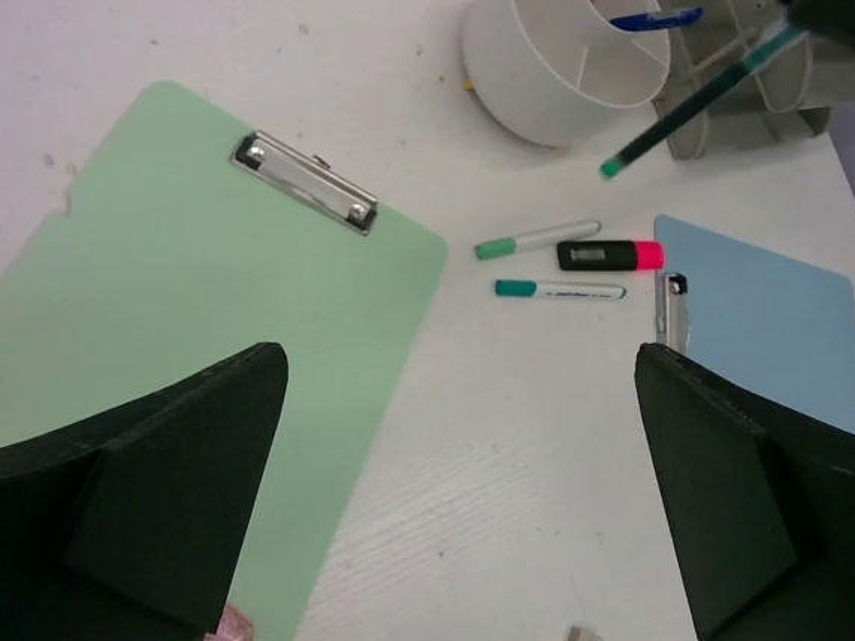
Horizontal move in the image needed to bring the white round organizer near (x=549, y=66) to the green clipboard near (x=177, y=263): left.
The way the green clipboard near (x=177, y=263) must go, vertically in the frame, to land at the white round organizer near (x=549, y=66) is up.
